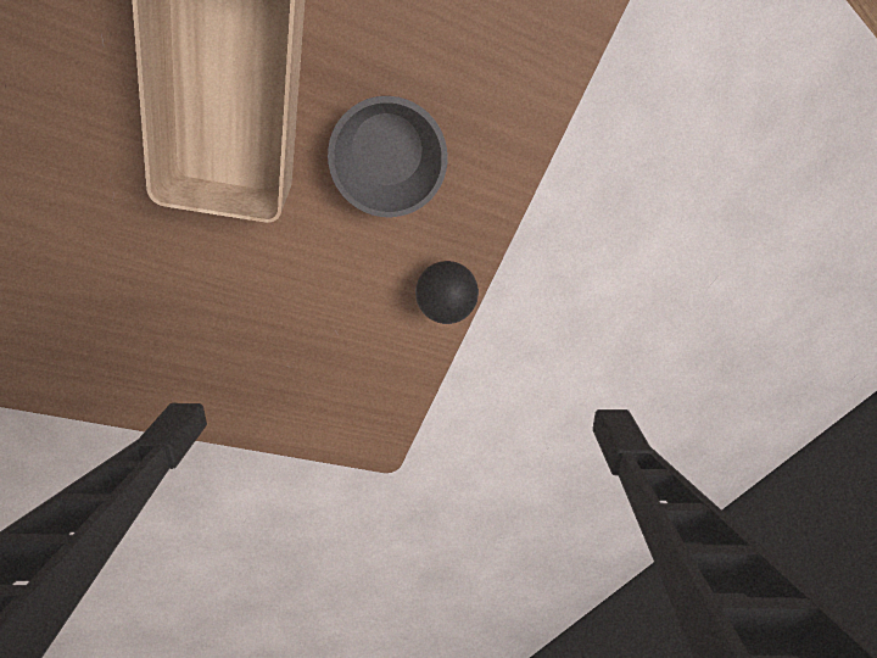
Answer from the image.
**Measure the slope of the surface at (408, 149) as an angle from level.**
0°

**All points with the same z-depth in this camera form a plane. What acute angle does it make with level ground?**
34°

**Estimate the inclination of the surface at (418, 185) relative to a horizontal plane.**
63°

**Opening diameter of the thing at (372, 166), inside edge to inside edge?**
6.1 cm

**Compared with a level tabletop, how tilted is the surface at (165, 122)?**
90°

